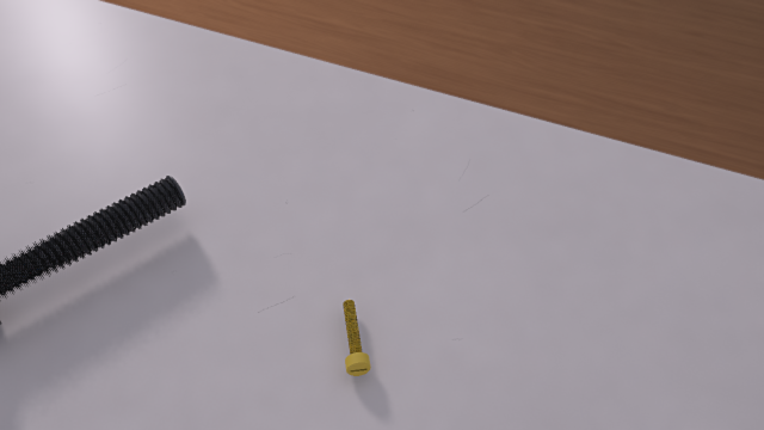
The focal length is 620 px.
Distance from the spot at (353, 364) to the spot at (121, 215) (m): 0.120
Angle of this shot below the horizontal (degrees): 46
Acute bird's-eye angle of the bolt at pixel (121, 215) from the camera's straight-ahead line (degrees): 44
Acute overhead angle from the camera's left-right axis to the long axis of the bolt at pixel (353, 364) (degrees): 81
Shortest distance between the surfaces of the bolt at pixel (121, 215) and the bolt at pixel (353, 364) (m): 0.087
